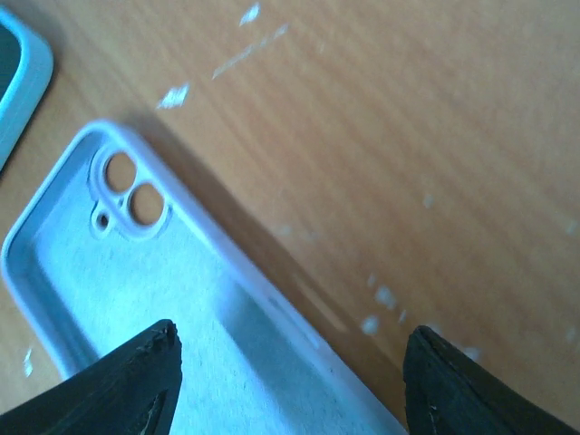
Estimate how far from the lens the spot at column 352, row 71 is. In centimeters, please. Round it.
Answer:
11
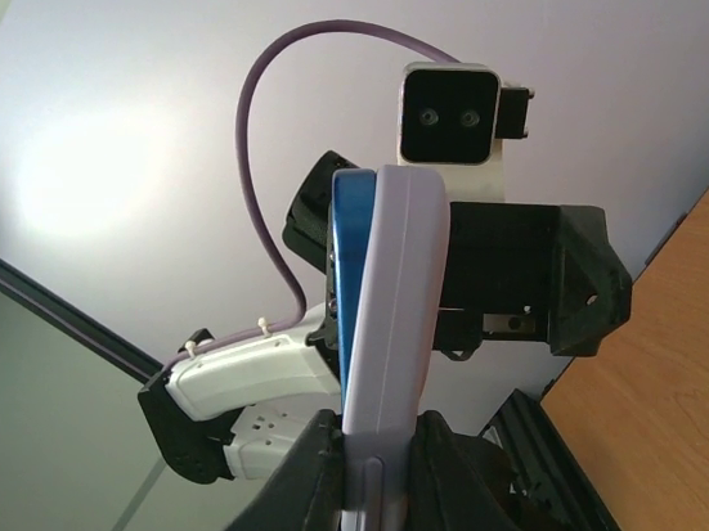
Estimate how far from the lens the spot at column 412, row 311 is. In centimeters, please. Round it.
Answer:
7
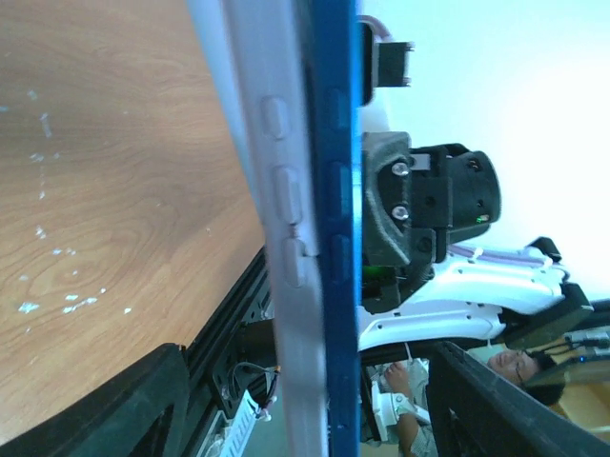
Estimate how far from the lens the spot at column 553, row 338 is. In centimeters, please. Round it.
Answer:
42
